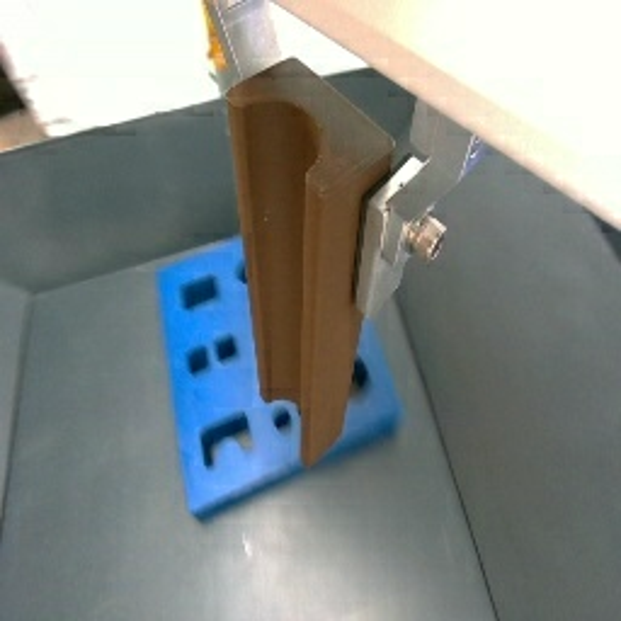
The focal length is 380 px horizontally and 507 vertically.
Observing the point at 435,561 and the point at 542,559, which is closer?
the point at 542,559

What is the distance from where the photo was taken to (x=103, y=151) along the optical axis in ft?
1.461

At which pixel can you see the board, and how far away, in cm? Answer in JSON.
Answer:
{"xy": [231, 401], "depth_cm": 40.5}

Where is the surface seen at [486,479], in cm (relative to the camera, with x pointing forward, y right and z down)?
(38.3, 18.6, 12.9)

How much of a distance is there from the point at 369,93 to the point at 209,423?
35.6cm

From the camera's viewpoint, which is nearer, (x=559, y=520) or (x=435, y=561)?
(x=559, y=520)

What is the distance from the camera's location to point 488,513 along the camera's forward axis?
0.376 m

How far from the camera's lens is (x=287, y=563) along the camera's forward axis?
1.274 ft

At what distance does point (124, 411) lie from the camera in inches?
17.97

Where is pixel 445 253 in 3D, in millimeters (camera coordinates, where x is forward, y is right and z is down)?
(452, 170, -51)

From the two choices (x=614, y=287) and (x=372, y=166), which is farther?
(x=614, y=287)

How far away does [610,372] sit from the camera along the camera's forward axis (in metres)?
0.318

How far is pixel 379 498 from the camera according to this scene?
0.409 meters

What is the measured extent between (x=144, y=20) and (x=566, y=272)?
0.504 metres

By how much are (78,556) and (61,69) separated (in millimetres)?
418

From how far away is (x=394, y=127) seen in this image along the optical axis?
511 millimetres

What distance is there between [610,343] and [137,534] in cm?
47.6

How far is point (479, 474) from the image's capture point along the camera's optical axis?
0.388 m
